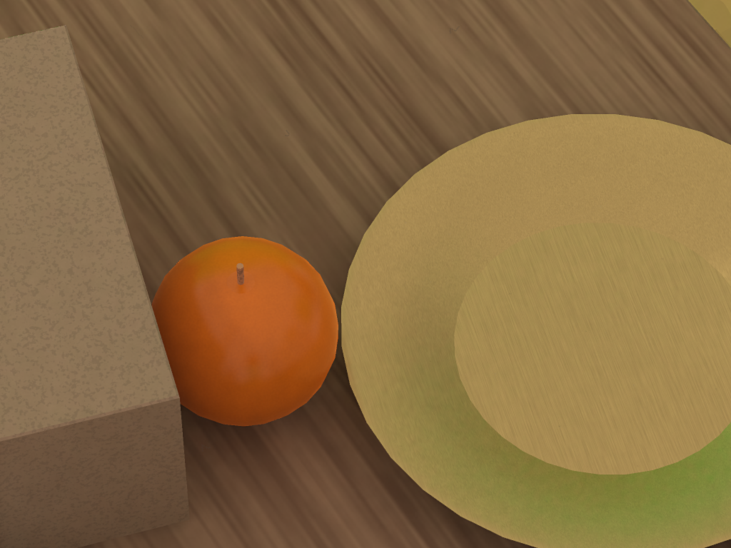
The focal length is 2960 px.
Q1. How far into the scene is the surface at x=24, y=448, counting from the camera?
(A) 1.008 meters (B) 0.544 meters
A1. A

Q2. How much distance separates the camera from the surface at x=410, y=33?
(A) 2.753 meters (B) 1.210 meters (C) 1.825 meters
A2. B

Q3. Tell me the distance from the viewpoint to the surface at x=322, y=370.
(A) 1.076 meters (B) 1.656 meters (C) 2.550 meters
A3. A

